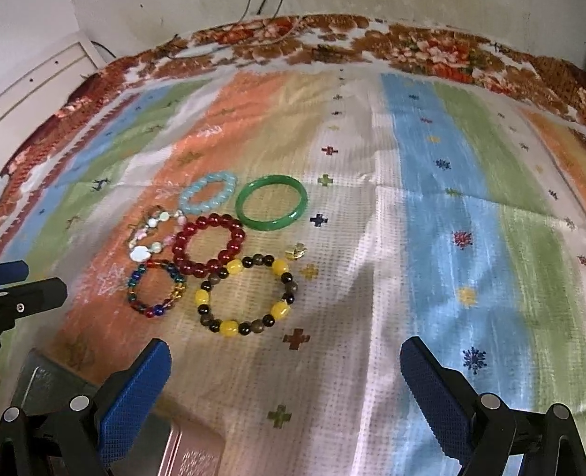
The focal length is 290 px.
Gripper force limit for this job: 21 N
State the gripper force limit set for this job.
21 N

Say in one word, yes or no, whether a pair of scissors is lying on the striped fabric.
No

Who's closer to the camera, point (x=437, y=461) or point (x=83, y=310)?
I'd say point (x=437, y=461).

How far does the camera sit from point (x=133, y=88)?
Around 26.6 inches.

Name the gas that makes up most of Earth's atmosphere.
Nitrogen

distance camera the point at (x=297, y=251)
The point at (x=297, y=251) sits about 9.7 inches away.

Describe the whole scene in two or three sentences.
Several bracelets, mostly beaded, lie in a loose group on a fabric with wide pastel stripes and small scattered motifs. A reddish-brown and white floral fabric runs along the back, and a dark object with a toothed edge is in the lower left corner. Black gripper parts reach in from the left side and the bottom of the view.

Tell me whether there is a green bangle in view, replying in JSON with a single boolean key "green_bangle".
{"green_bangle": true}

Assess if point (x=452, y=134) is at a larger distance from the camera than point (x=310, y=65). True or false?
false

